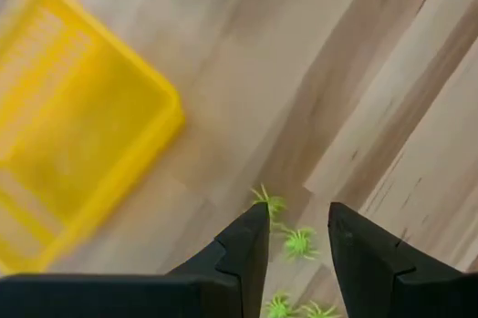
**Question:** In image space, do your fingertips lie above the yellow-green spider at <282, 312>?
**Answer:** yes

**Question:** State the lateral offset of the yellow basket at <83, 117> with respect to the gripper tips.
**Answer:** left by 6.3 inches

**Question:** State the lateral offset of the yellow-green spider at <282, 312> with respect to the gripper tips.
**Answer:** left by 0.2 inches

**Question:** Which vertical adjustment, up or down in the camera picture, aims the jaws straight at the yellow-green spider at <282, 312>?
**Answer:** down

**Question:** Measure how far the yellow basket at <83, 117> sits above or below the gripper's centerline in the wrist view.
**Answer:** up by 0.6 inches

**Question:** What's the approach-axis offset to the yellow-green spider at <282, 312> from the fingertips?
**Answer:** 3.0 inches

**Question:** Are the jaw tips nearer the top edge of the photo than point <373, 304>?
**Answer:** yes

